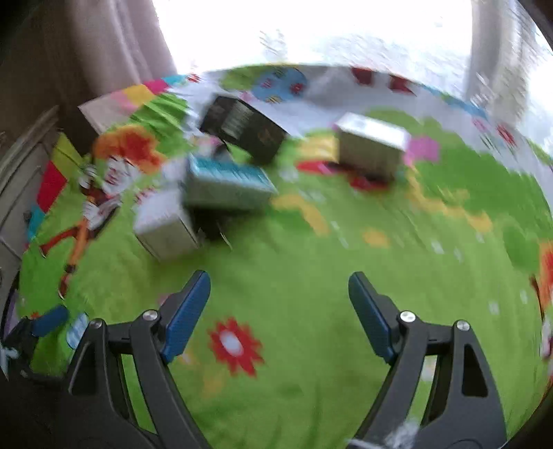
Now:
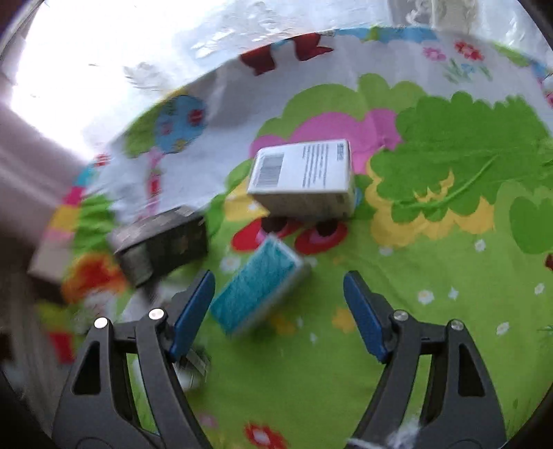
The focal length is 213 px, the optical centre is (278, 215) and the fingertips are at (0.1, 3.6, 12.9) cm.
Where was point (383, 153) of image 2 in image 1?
[424, 161]
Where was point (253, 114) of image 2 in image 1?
[341, 106]
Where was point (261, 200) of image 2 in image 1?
[339, 138]
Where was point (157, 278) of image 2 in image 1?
[231, 144]
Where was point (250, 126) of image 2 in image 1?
[335, 111]
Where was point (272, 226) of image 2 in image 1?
[333, 165]
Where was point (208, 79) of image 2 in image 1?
[320, 69]
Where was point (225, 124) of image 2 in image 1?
[318, 103]
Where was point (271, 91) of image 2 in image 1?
[361, 98]
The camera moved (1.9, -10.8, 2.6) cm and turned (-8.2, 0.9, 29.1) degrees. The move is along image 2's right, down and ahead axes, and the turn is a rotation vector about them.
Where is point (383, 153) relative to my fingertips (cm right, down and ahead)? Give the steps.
Match in image 1: (424, 161)
Lens distortion: too large to triangulate
Depth: about 15.3 cm
Right of the camera: about 8.5 cm
Down from the camera: about -5.1 cm
Offset = (right, down, depth) - fingertips = (8.5, -5.1, 15.3) - (0.1, 3.6, 12.9) = (8.4, -8.7, 2.4) cm
Between the fingers? no
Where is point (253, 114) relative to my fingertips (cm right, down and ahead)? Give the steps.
Match in image 1: (341, 106)
Lens distortion: too large to triangulate
Depth: about 22.4 cm
Right of the camera: about -2.9 cm
Down from the camera: about -11.7 cm
Offset = (right, down, depth) - fingertips = (-2.9, -11.7, 22.4) - (0.1, 3.6, 12.9) = (-3.0, -15.3, 9.5) cm
Between the fingers? no
